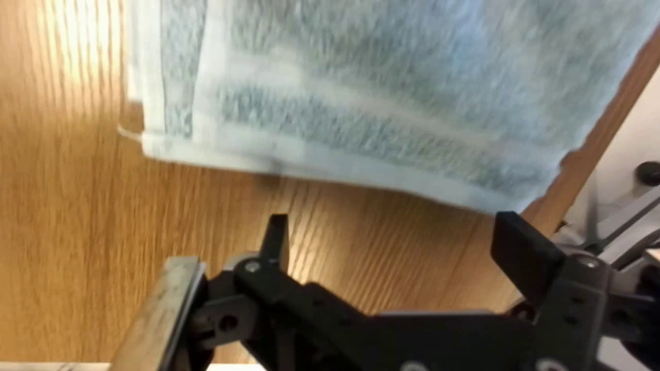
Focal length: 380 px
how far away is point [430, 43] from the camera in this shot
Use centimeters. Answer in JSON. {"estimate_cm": 14.0}
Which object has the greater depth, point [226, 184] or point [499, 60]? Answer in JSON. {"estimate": "point [226, 184]"}
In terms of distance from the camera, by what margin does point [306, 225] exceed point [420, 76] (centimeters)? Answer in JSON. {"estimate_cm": 4.3}
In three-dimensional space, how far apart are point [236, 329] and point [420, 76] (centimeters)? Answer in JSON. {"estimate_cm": 11.1}
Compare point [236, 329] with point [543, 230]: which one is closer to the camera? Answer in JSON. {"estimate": "point [236, 329]"}
